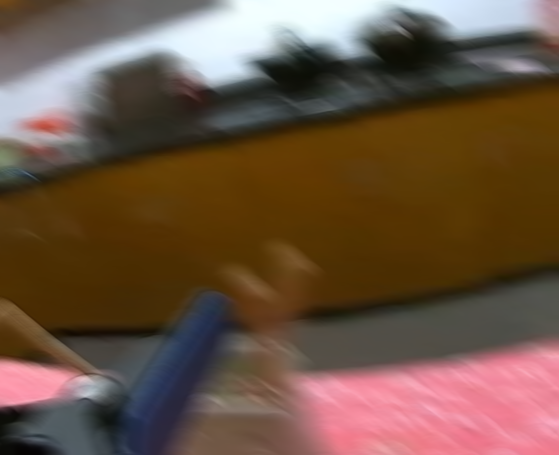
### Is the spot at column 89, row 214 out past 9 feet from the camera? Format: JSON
{"value": false}

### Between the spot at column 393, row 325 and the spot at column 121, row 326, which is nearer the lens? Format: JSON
{"value": "spot at column 393, row 325"}

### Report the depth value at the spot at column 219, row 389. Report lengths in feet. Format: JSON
{"value_ft": 1.1}

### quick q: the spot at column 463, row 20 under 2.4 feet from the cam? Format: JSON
{"value": false}

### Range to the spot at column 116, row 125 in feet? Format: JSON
{"value_ft": 6.6}

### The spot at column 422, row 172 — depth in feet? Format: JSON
{"value_ft": 4.4}

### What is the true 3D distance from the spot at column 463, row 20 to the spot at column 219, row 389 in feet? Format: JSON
{"value_ft": 5.8}

